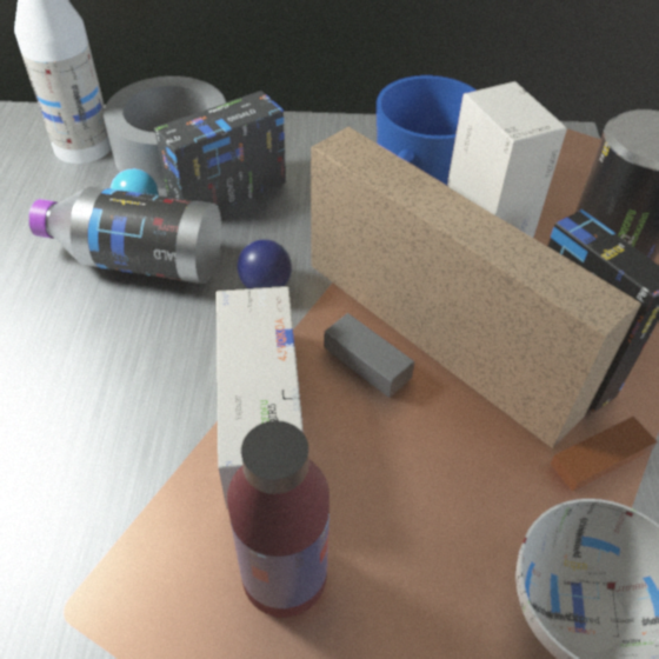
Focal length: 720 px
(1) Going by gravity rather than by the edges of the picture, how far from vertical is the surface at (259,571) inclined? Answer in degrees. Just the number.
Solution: 0
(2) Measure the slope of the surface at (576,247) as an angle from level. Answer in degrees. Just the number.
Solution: 89
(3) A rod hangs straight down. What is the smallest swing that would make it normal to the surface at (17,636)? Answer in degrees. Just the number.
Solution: 0
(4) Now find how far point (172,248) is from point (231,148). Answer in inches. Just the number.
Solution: 5
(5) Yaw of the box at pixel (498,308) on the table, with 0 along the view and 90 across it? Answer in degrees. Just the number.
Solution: 45
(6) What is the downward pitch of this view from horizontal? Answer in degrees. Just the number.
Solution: 49
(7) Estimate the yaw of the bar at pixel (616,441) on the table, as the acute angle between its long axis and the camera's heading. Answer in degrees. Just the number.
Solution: 62
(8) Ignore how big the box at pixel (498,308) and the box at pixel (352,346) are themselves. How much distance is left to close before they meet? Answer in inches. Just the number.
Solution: 1
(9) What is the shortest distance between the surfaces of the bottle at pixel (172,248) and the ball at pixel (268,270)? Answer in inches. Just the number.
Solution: 1
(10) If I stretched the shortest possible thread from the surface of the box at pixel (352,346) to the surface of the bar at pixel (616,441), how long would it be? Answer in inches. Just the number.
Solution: 4
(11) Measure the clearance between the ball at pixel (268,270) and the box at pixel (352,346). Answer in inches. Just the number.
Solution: 2
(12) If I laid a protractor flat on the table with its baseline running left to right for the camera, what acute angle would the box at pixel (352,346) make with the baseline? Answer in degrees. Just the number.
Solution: 44
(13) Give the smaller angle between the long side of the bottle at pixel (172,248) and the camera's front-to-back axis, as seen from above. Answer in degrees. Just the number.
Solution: 80
